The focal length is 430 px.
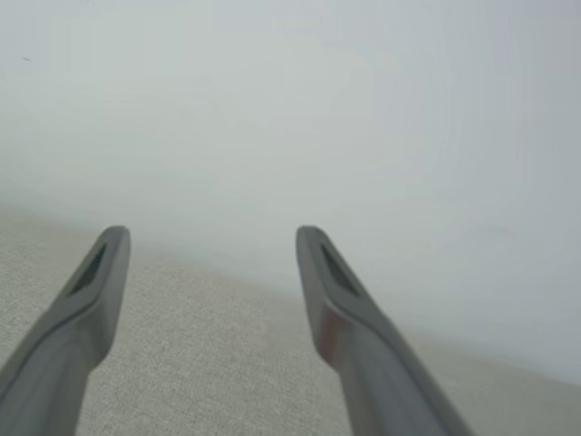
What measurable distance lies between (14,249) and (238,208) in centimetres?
28.1

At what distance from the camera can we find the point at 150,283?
399 mm

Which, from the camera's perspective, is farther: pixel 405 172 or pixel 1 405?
pixel 405 172

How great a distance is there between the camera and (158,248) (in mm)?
621

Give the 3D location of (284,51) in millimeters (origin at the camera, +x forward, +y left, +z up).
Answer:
(487, 9, 191)

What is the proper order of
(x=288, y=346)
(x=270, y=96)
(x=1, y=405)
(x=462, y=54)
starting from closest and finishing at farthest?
1. (x=1, y=405)
2. (x=288, y=346)
3. (x=462, y=54)
4. (x=270, y=96)

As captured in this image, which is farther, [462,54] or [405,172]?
[405,172]

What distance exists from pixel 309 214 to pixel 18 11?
49.2 centimetres

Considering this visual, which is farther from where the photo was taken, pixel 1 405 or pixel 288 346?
pixel 288 346

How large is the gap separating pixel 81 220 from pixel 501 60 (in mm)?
589

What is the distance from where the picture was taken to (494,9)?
1.448 ft

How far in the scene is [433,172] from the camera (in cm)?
51.0

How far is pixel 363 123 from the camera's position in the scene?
50.1 cm

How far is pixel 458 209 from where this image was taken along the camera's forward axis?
52.0cm

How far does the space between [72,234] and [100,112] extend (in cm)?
19.4

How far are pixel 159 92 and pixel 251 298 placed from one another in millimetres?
298

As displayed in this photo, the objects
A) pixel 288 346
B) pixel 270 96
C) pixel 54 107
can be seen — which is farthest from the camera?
pixel 54 107

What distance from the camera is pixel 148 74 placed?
1.719ft

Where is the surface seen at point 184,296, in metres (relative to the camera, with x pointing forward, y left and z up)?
(0.392, 0.101, -0.074)

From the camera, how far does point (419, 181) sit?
51.6cm

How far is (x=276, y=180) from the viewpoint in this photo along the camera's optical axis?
546mm

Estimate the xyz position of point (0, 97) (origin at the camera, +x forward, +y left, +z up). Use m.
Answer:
(0.584, 0.449, 0.190)

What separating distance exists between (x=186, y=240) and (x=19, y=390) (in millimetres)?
561
